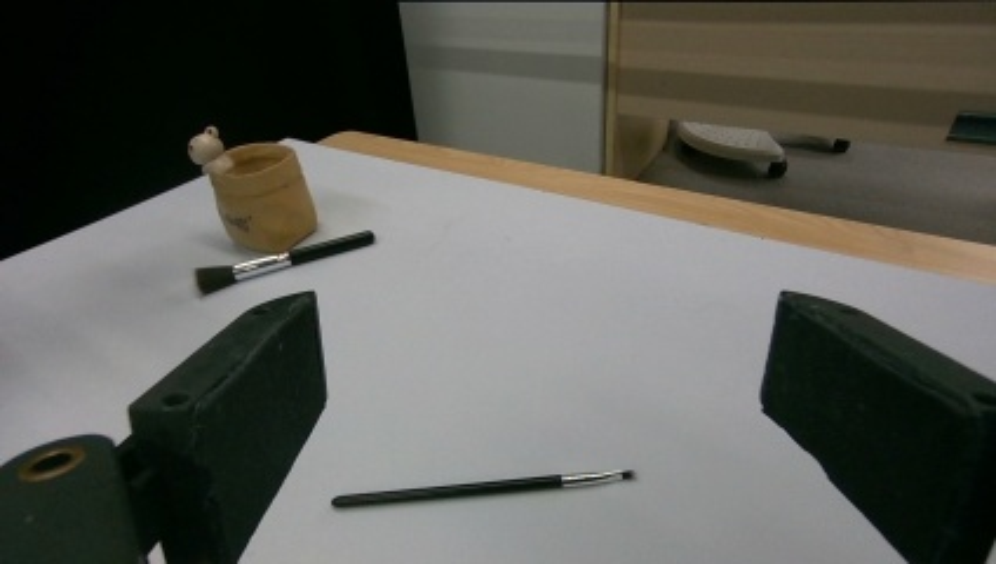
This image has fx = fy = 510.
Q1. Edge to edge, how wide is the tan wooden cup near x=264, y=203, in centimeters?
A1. 7.6 cm

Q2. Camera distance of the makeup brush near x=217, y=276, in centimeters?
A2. 41.0 cm

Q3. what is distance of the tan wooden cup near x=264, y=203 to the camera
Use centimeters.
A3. 42.4 cm

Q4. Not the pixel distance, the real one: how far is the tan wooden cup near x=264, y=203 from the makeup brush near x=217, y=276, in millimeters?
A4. 70 mm

